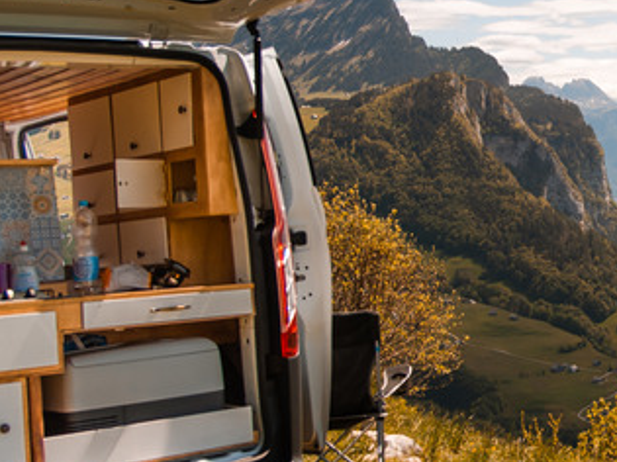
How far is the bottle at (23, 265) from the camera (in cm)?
473.0
